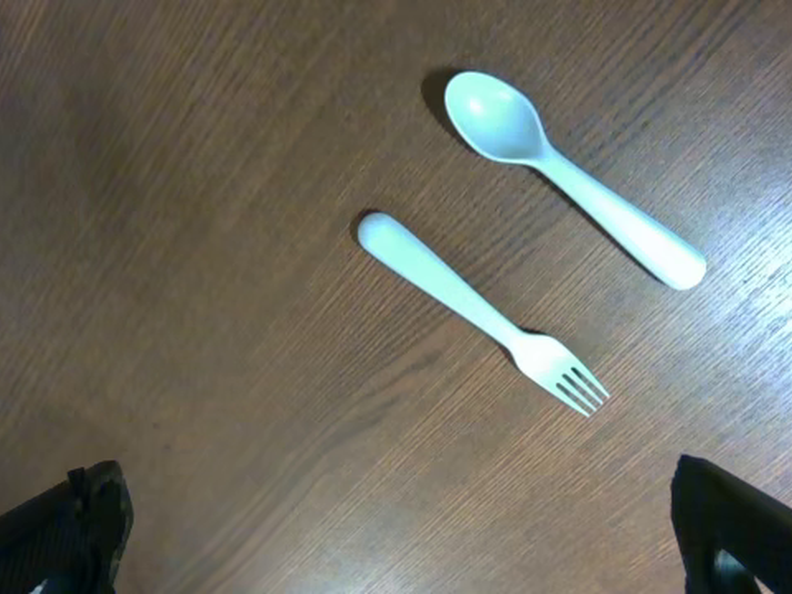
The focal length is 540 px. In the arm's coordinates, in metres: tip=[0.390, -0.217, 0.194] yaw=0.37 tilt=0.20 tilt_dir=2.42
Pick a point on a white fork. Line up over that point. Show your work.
White fork: pixel (543, 357)
Going straight down, the gripper lands at: (424, 270)
Gap right in the image: about 0.065 m
Gap up in the image: about -0.047 m
Image right, in the arm's axes = (cos(yaw), sin(yaw)) = (cos(0.37), sin(0.37)) = (0.932, 0.362)
Image up, in the arm's axes = (-sin(yaw), cos(yaw)) = (-0.362, 0.932)
Move = gap right * image right + gap up * image up = 0.065 * (0.932, 0.362) + (-0.047) * (-0.362, 0.932) = (0.078, -0.020) m
Target = tip + move = (0.390, -0.217) + (0.078, -0.020) = (0.468, -0.237) m
Distance to move = sqrt(0.078^2 + (-0.020)^2) = 0.081 m
Lined up to begin with (within 0.02 m)? 0.081 >= 0.02, so no
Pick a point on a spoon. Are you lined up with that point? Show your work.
Spoon: pixel (492, 109)
Going straight down, the gripper lands at: (424, 270)
Gap right in the image: about 0.031 m
Gap up in the image: about 0.081 m
Image right, in the arm's axes = (cos(yaw), sin(yaw)) = (cos(0.37), sin(0.37)) = (0.932, 0.362)
Image up, in the arm's axes = (-sin(yaw), cos(yaw)) = (-0.362, 0.932)
Move = gap right * image right + gap up * image up = 0.031 * (0.932, 0.362) + 0.081 * (-0.362, 0.932) = (0.000, 0.087) m
Target = tip + move = (0.390, -0.217) + (0.000, 0.087) = (0.390, -0.130) m
Distance to move = sqrt(0.000^2 + 0.087^2) = 0.087 m
Lined up (within 0.02 m)? 0.087 >= 0.02, so no
